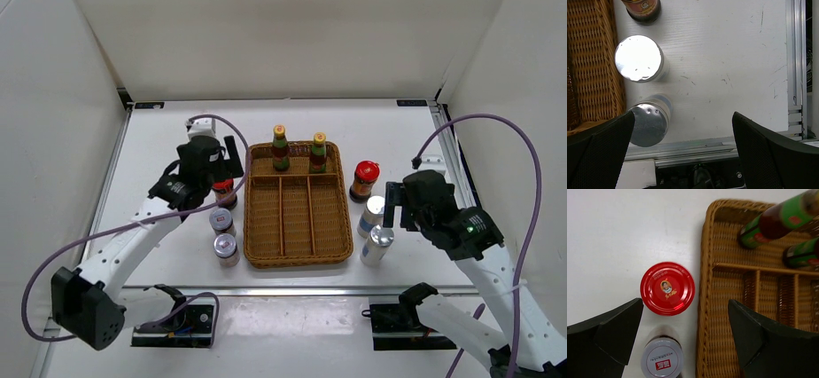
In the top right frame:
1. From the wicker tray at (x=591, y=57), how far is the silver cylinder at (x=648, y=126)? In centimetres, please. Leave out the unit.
22.3
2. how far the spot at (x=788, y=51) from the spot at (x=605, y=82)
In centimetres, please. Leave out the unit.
40.5
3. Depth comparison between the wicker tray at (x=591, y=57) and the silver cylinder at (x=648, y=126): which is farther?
wicker tray
